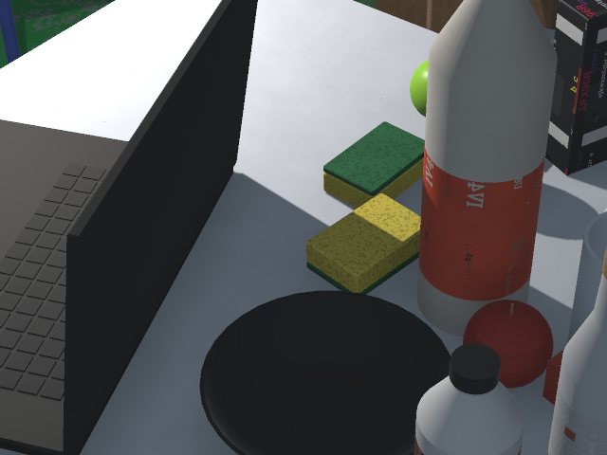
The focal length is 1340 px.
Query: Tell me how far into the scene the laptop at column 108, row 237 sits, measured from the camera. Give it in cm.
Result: 86.1 cm.
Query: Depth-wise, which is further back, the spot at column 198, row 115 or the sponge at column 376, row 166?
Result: The sponge at column 376, row 166.
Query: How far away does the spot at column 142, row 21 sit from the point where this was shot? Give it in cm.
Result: 140.2 cm.
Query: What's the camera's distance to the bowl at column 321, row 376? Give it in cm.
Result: 100.8 cm.
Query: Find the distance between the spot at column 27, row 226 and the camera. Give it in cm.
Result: 113.4 cm.
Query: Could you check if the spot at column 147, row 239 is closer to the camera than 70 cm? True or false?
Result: False.
